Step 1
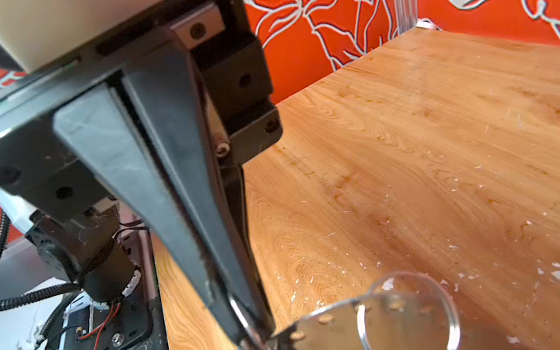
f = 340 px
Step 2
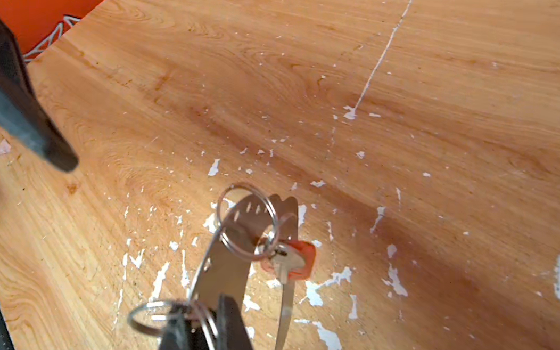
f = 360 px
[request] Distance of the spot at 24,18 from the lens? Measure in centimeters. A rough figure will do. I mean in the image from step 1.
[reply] 10 cm
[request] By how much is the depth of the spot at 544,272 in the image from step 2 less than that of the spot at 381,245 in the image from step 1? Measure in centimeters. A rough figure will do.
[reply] 11 cm
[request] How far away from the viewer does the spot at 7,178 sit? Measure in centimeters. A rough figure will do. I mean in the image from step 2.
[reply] 41 cm
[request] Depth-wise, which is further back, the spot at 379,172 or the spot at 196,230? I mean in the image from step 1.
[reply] The spot at 379,172
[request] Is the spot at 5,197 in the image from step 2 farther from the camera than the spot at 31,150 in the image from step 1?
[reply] Yes
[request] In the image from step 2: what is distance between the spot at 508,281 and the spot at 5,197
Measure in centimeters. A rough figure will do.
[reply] 50 cm
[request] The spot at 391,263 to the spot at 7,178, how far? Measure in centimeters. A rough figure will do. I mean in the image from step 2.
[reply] 45 cm
